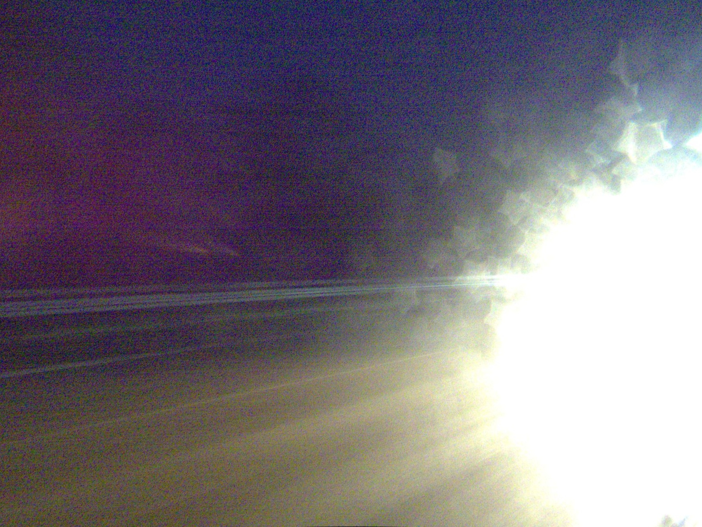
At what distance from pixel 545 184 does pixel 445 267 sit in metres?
9.26

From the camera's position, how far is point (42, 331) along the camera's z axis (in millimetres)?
8575

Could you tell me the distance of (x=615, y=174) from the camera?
43.0 metres

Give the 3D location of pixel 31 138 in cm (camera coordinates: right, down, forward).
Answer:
(-974, -367, 1339)

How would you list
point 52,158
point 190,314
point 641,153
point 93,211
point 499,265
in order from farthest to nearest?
1. point 641,153
2. point 499,265
3. point 93,211
4. point 52,158
5. point 190,314

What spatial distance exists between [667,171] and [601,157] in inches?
222

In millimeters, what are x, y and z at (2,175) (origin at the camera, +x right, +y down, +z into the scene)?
(-10010, -2450, 12641)

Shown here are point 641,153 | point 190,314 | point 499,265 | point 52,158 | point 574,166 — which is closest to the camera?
point 190,314

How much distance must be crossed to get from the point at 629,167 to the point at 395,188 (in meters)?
23.8

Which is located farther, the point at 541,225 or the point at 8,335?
the point at 541,225

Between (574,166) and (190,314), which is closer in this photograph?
(190,314)

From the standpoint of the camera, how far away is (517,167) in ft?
107

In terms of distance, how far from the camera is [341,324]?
10.5 m

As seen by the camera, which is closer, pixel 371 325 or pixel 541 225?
pixel 371 325

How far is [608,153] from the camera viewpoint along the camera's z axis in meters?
41.7

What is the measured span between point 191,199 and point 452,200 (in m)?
21.5

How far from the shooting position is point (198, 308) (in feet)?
41.7

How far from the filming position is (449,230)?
3449 centimetres

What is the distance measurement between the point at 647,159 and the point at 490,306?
116 feet

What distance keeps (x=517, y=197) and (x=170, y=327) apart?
92.3ft

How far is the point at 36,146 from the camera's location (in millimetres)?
16435

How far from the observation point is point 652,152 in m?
39.0

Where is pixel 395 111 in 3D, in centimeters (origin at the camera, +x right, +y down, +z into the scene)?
(11, -37, 109)
